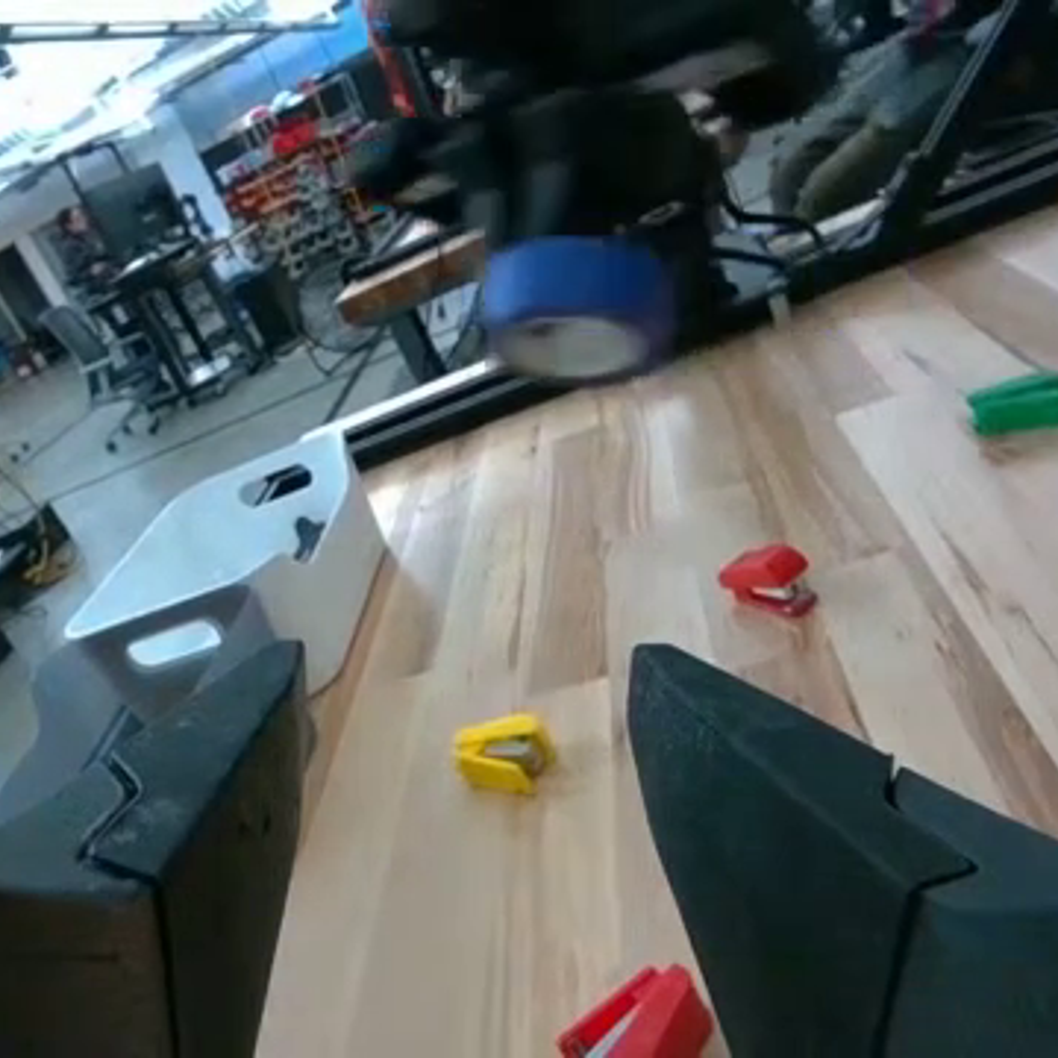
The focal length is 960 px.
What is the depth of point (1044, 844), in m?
0.063
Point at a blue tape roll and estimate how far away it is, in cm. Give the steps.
Position in the image: (577, 292)
Edges: (483, 310), (674, 310)
Span in pixels = 674 - 483 = 191 px
Actual span ≈ 6.4 cm
Distance from the camera = focal length * actual span / span in pixels = 960 * 6.4 / 191 = 32.2 cm
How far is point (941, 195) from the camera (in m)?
0.677
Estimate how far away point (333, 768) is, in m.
0.452
